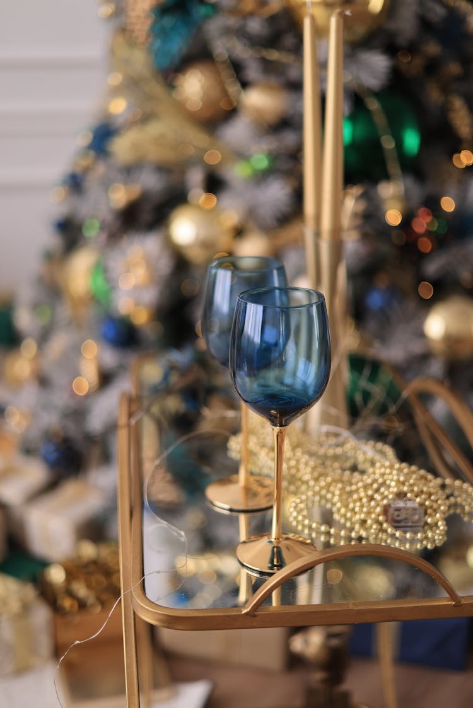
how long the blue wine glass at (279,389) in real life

0.8 feet

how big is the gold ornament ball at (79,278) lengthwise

0.3 feet

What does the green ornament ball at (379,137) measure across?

0.4 feet

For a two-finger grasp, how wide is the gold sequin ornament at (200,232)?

0.3 feet

